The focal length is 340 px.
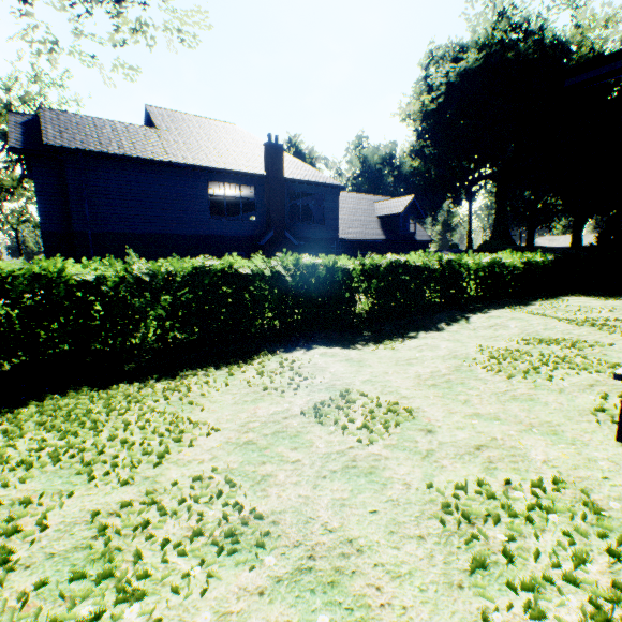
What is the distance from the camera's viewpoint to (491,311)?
46.7 ft

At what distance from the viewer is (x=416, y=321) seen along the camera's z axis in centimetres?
1293

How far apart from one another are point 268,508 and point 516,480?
262 cm

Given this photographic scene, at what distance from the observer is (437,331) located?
11.6 metres

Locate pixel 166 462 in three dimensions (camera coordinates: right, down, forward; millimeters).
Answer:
(-1737, 1831, 4114)

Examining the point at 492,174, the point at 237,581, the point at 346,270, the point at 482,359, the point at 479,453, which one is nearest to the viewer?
the point at 237,581

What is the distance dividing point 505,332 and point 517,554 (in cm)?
990

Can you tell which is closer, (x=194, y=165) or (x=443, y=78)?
(x=194, y=165)

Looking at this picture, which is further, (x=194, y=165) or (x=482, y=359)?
(x=194, y=165)

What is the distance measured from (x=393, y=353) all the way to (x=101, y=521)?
743cm

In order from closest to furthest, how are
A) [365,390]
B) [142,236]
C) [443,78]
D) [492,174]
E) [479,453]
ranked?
[479,453]
[365,390]
[142,236]
[443,78]
[492,174]

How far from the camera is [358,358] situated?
8.29 meters

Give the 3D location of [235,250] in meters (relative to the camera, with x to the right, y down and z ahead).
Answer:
(-4.31, -3.46, 19.71)

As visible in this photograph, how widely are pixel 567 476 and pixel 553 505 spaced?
0.78 meters

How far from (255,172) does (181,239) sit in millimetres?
5778

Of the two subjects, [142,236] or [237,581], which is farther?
[142,236]

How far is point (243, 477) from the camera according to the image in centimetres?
379

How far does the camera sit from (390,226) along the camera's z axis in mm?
28219

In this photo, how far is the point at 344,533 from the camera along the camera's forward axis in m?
2.97

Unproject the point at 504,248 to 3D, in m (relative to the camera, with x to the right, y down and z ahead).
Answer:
(21.41, -6.93, 37.96)

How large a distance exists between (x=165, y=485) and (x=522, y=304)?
57.0 ft

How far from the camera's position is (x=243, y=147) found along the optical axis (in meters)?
21.7

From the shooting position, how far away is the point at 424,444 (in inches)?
171
